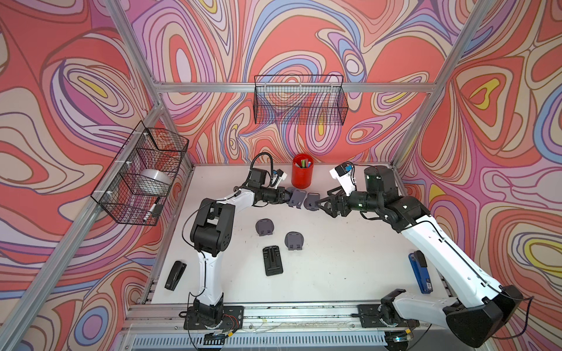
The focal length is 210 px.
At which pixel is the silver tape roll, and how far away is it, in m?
(156, 182), 0.710 m
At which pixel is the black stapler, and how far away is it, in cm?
(171, 284), 79.6 cm
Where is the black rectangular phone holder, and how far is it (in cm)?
(271, 254), 87.1 cm
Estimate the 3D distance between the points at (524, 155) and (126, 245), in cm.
127.9
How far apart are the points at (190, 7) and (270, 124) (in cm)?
52.3
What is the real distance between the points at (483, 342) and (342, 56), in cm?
93.1
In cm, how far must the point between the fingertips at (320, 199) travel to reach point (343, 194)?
10.4
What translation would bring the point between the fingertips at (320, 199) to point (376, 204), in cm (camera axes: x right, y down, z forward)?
12.3, 0.5, -13.7
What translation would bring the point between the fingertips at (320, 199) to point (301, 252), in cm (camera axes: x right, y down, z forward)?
-4.6, 23.8, 19.8
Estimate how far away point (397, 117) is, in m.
1.052
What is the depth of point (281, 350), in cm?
69.3
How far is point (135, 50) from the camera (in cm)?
78.0
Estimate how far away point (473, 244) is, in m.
0.748
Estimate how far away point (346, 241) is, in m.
0.939
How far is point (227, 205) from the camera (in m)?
0.577
